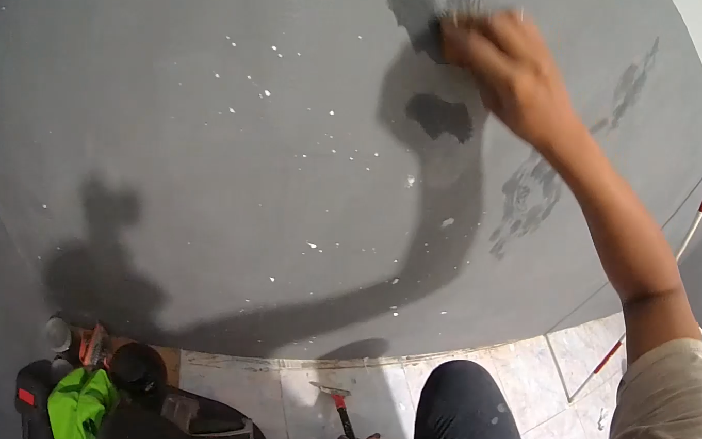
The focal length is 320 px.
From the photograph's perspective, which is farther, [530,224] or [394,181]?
[530,224]

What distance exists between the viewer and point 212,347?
2.439 feet

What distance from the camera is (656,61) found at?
0.257m

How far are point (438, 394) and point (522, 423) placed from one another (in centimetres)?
68.2

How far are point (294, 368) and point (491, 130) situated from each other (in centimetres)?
79.9

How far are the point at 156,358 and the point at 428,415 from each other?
25.26 inches

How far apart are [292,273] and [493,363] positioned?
2.987 feet

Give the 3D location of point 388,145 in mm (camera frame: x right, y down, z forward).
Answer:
(43, -85, 355)

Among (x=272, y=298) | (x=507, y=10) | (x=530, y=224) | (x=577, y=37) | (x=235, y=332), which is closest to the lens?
(x=507, y=10)

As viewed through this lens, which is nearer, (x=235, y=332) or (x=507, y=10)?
(x=507, y=10)

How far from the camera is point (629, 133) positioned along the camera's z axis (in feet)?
1.142

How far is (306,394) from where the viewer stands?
789 millimetres

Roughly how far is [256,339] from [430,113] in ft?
2.193

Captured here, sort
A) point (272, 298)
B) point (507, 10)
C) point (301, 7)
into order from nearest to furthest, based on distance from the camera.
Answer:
point (507, 10) → point (301, 7) → point (272, 298)

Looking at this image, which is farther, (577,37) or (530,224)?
(530,224)

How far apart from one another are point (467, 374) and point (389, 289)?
9.05 inches

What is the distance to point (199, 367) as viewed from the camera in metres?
0.727

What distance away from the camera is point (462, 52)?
0.232 m

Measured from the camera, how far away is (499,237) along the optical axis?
0.522 m

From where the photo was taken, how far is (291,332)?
28.55 inches

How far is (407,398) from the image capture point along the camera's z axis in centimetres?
85.5

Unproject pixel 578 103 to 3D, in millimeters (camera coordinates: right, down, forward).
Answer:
(304, -153, 323)

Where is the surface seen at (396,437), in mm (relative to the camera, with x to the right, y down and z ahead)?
(115, 657, 780)
